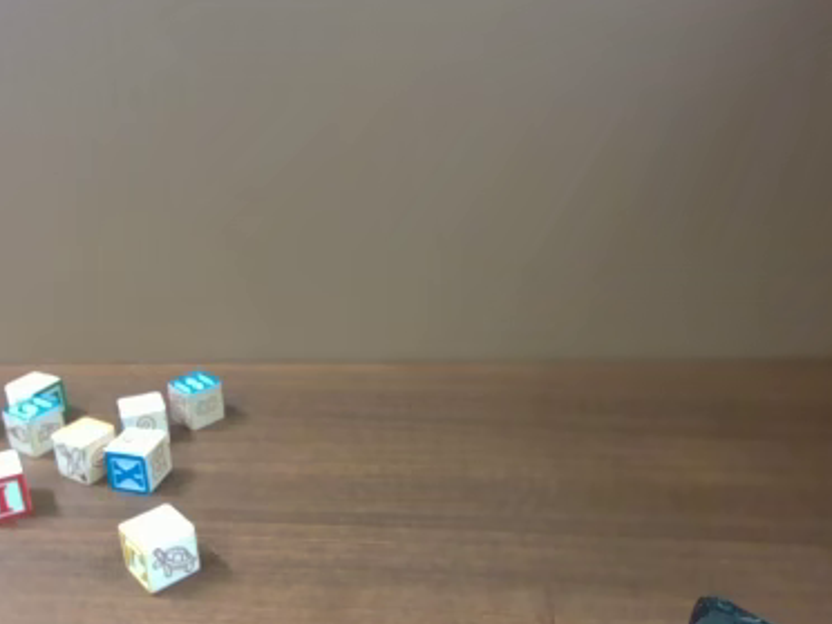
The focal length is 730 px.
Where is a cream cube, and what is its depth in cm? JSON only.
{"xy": [83, 437], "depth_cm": 47.2}
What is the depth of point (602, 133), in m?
0.558
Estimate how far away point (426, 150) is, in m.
0.570
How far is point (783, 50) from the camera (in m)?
0.528
